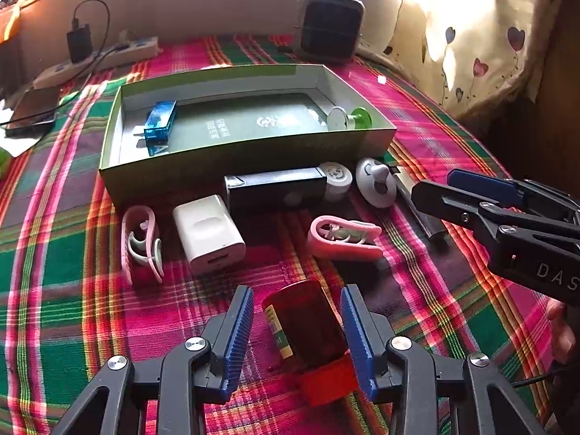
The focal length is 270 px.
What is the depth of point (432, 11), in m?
0.425
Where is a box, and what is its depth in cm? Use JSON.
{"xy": [241, 120], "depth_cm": 24.4}
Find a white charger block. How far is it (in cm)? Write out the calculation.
Pixel: (209, 236)
Edges: (181, 243), (235, 225)
Apparent span = sqrt((235 - 181)^2 + (243 - 225)^2) = 57 px
Real span: about 3.1 cm
Distance = focal length * real span / apparent span = 270 * 3.1 / 57 = 14.7 cm
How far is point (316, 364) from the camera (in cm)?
10.3
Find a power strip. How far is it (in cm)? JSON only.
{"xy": [144, 49], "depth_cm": 33.3}
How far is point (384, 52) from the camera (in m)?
0.561
